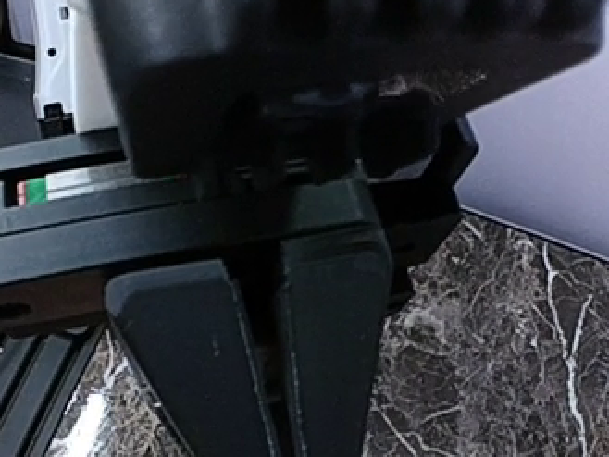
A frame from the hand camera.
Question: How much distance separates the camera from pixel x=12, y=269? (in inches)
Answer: Roughly 3.6 inches

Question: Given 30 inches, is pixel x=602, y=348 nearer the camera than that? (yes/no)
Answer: Yes

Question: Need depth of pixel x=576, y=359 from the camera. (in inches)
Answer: Roughly 20.8 inches

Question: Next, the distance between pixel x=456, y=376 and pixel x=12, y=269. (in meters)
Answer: Roughly 0.454 meters

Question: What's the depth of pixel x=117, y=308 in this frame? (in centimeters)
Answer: Roughly 9.5 centimeters

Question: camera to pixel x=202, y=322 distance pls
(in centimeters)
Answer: Roughly 9.6 centimeters

